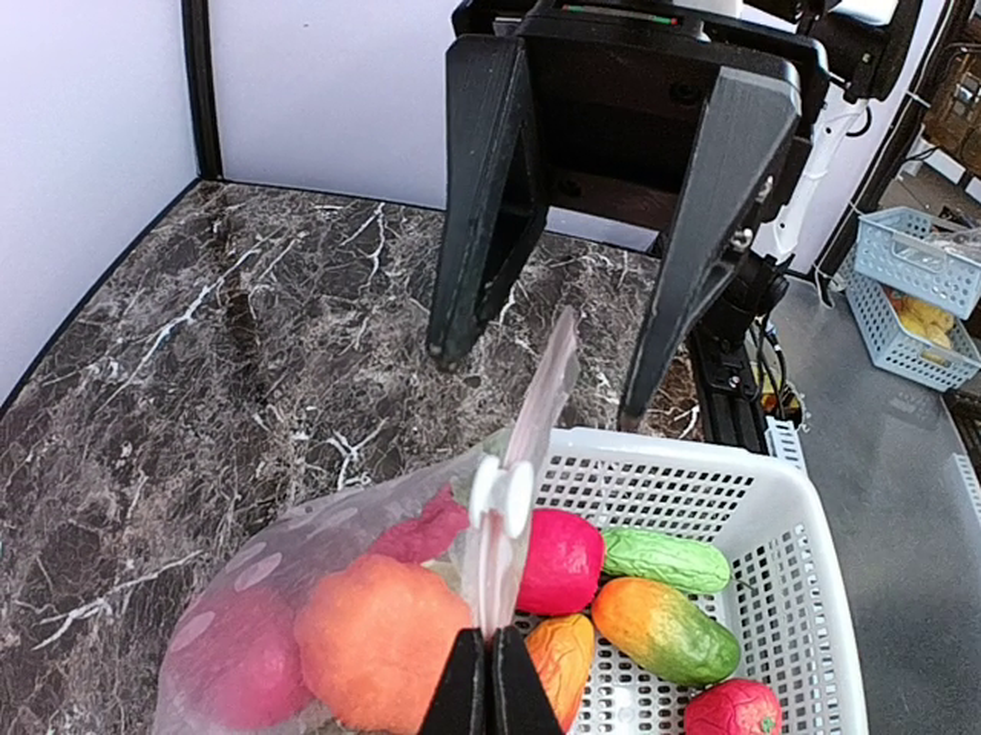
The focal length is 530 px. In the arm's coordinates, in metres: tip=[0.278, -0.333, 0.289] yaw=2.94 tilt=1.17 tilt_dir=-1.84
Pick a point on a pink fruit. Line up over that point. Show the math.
Pink fruit: pixel (233, 657)
Where the gripper would land: (426, 731)
Error right in the picture ~ -0.085 m
Error up in the picture ~ 0.011 m
Picture right, in the arm's axes = (cos(yaw), sin(yaw)) = (cos(2.94), sin(2.94)) = (-0.980, 0.200)
Picture up, in the arm's axes = (-sin(yaw), cos(yaw)) = (-0.200, -0.980)
Move = error right * picture right + error up * picture up = -0.085 * (-0.980, 0.200) + 0.011 * (-0.200, -0.980) = (0.081, -0.028) m
New position = tip + move = (0.278, -0.333) + (0.081, -0.028) = (0.359, -0.361) m
Distance to move = sqrt(0.081**2 + (-0.028)**2) = 0.086 m
Lined up before moving (within 0.02 m)? 0.086 >= 0.02, so no
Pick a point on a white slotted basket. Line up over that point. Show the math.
White slotted basket: pixel (733, 498)
Where the gripper would land: (426, 731)
Error right in the picture ~ 0.223 m
Error up in the picture ~ 0.151 m
Picture right, in the arm's axes = (cos(yaw), sin(yaw)) = (cos(2.94), sin(2.94)) = (-0.980, 0.200)
Picture up, in the arm's axes = (-sin(yaw), cos(yaw)) = (-0.200, -0.980)
Move = error right * picture right + error up * picture up = 0.223 * (-0.980, 0.200) + 0.151 * (-0.200, -0.980) = (-0.249, -0.103) m
New position = tip + move = (0.278, -0.333) + (-0.249, -0.103) = (0.029, -0.436) m
Distance to move = sqrt((-0.249)**2 + (-0.103)**2) = 0.269 m
Lined up before moving (within 0.02 m)? 0.269 >= 0.02, so no
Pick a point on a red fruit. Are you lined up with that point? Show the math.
Red fruit: pixel (741, 705)
Where the gripper would land: (426, 731)
Error right in the picture ~ 0.196 m
Error up in the picture ~ -0.005 m (measured in the arm's xy plane; from this camera angle, the point appears above the landing spot)
Picture right, in the arm's axes = (cos(yaw), sin(yaw)) = (cos(2.94), sin(2.94)) = (-0.980, 0.200)
Picture up, in the arm's axes = (-sin(yaw), cos(yaw)) = (-0.200, -0.980)
Move = error right * picture right + error up * picture up = 0.196 * (-0.980, 0.200) + (-0.005) * (-0.200, -0.980) = (-0.191, 0.044) m
New position = tip + move = (0.278, -0.333) + (-0.191, 0.044) = (0.087, -0.289) m
Distance to move = sqrt((-0.191)**2 + 0.044**2) = 0.196 m
Lined up (within 0.02 m)? 0.196 >= 0.02, so no
